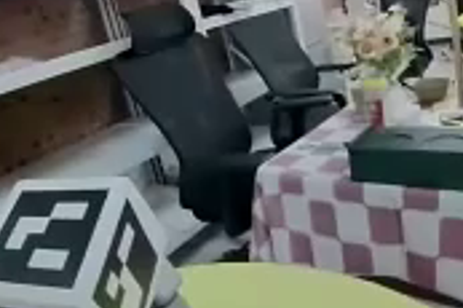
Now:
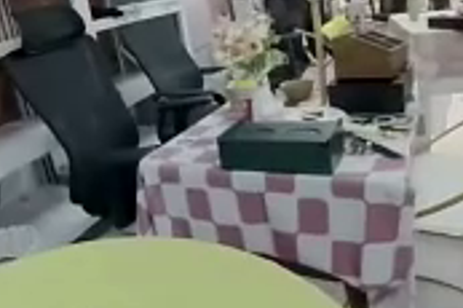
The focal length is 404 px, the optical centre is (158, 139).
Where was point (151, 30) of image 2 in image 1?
[262, 27]
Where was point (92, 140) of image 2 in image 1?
[202, 142]
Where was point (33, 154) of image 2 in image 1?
[142, 155]
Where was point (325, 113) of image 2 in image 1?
out of view
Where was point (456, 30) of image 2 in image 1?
out of view
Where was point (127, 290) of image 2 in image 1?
out of view
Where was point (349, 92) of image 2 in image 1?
out of view
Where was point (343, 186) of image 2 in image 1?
out of view
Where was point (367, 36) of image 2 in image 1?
out of view
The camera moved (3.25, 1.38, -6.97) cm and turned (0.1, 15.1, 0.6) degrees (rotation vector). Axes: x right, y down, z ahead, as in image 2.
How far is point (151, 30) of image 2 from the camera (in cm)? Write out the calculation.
Same point in image 1: (262, 27)
Lens distortion: small
Without the rotation = (262, 27) rotated by (-0.1, -15.1, -0.6) degrees = (152, 31)
Shift in x = 152 − 151 = 1 px, too small to triangulate
Depth ≈ 215.2 cm
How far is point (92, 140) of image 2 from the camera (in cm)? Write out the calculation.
Same point in image 1: (202, 142)
Lens distortion: small
Without the rotation = (202, 142) rotated by (-0.1, -15.1, -0.6) degrees = (95, 143)
Shift in x = 95 − 92 = 3 px, too small to triangulate
Depth ≈ 152.1 cm
